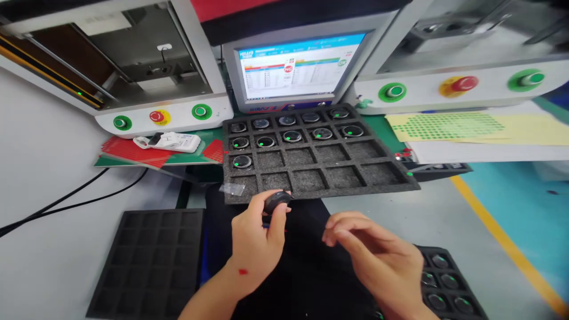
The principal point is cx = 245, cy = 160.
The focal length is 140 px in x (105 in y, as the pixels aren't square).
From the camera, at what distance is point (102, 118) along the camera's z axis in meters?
0.42

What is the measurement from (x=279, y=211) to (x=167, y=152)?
0.39m

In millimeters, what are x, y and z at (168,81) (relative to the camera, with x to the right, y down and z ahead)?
(-223, -304, 413)

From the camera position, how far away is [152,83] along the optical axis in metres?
0.42

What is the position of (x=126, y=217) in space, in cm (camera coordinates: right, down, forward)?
(-44.6, 28.5, 53.6)

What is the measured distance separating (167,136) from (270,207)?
1.181ft

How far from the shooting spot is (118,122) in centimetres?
41.8

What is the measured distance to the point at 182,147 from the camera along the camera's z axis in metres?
0.39

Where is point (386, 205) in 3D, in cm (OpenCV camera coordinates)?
(84.9, 36.0, 85.3)

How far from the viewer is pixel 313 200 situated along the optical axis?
1.207 ft

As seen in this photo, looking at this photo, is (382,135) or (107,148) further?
(107,148)

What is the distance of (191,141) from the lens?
15.44 inches

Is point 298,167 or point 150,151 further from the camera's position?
point 150,151

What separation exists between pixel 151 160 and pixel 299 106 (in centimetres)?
47.2

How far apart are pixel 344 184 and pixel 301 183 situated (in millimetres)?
83

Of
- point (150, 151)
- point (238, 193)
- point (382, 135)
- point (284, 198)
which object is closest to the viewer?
point (284, 198)

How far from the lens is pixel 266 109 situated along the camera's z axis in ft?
1.35

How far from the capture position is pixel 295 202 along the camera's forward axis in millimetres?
336

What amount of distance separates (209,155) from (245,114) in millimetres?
198

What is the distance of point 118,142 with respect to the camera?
47.0 centimetres

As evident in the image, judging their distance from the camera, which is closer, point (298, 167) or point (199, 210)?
point (298, 167)

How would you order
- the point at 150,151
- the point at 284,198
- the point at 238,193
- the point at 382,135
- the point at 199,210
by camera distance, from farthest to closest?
1. the point at 199,210
2. the point at 150,151
3. the point at 382,135
4. the point at 238,193
5. the point at 284,198

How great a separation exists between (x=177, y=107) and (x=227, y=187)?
33.5cm
